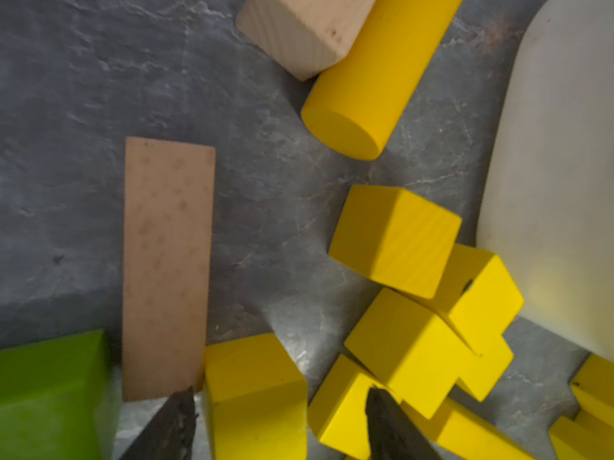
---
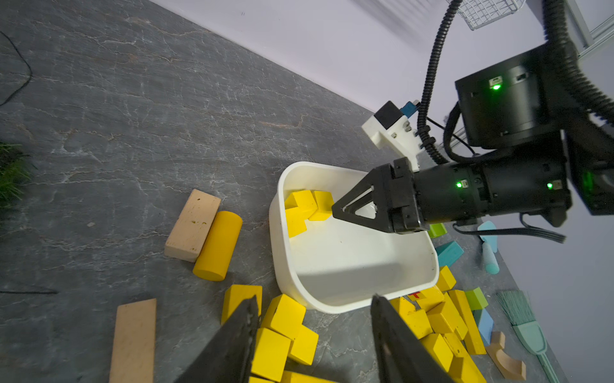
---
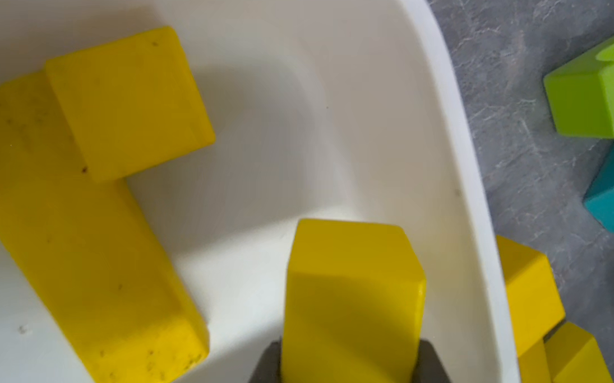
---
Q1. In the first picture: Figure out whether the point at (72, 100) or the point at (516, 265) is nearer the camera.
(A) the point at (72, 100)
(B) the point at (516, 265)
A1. (A) the point at (72, 100)

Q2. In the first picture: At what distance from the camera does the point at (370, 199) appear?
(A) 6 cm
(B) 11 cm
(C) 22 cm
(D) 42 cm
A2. (B) 11 cm

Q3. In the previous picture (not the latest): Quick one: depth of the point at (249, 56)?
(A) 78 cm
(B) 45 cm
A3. (B) 45 cm

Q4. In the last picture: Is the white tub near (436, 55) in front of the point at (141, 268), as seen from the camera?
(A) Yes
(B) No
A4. (A) Yes

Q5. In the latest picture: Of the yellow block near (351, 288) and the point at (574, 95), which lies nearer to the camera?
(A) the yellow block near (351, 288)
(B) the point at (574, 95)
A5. (A) the yellow block near (351, 288)

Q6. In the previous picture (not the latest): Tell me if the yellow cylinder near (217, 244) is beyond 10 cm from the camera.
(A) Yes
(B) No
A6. (A) Yes

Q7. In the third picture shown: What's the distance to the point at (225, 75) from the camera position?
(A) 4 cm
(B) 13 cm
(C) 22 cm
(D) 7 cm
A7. (B) 13 cm

